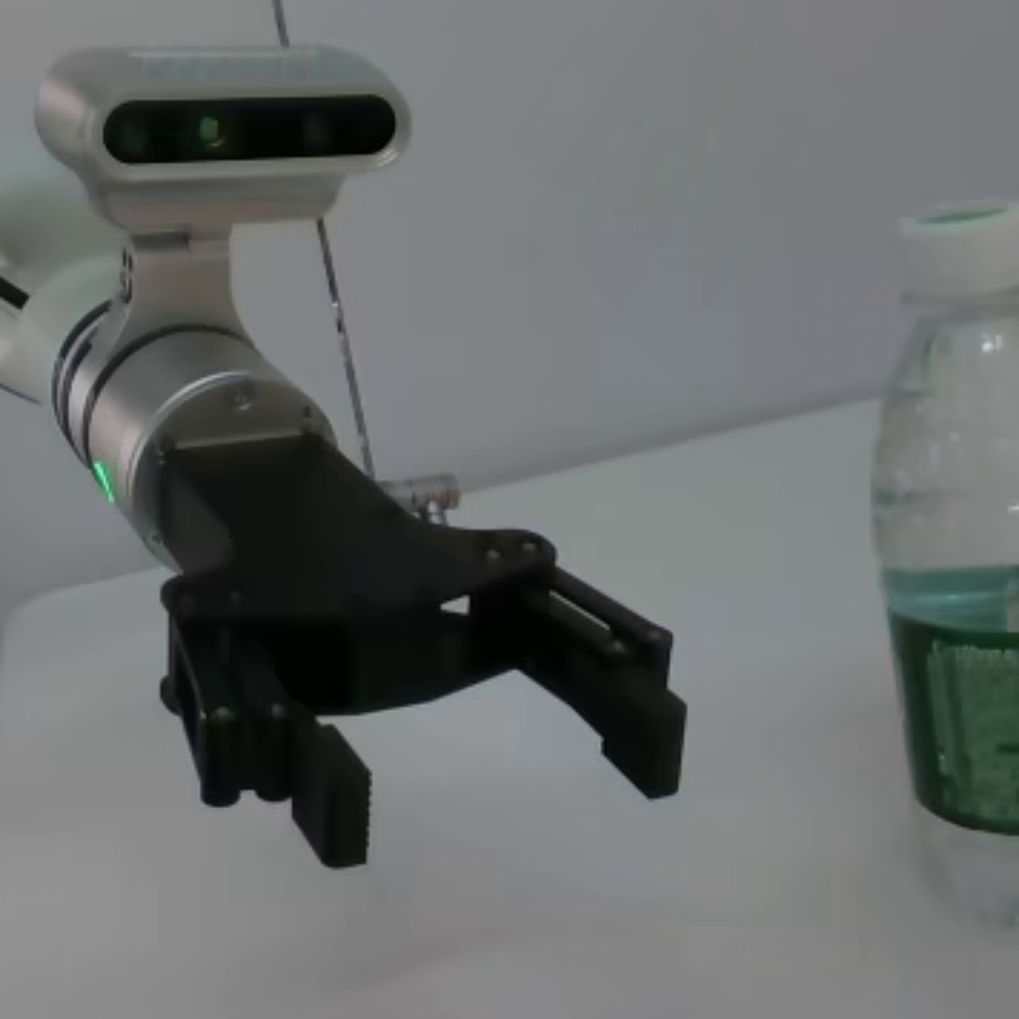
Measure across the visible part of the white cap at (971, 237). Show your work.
Real size ≈ 2.3 cm
Edge pixels: (967, 203), (978, 294)
Size in pixels = √((978 - 967)² + (294 - 203)²) = 92 px
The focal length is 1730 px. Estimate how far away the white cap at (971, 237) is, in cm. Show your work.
Distance = focal length · real size / size in pixels = 1730 · 2.3 / 92 = 43.2 cm
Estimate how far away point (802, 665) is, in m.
0.614
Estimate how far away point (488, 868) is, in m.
0.521
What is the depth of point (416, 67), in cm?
88.3
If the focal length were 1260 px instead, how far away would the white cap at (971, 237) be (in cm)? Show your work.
Distance = focal length · real size / size in pixels = 1260 · 2.3 / 92 = 31.5 cm
